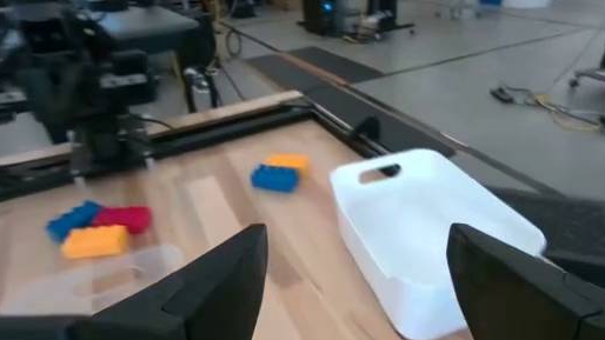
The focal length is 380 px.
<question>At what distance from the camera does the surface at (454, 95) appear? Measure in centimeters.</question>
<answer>It's roughly 322.9 cm from the lens.</answer>
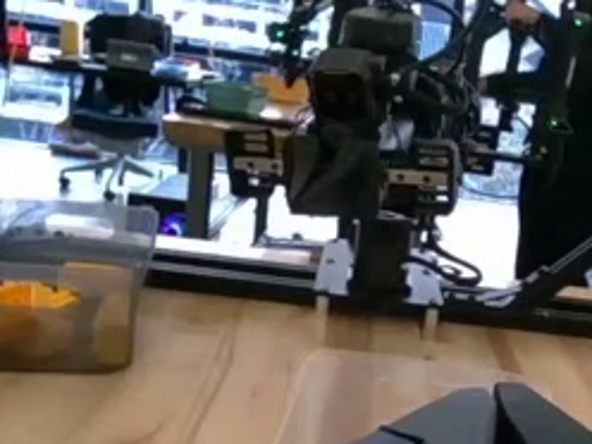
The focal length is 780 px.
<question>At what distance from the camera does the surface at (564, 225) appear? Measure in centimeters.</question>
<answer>It's roughly 224.1 cm from the lens.</answer>
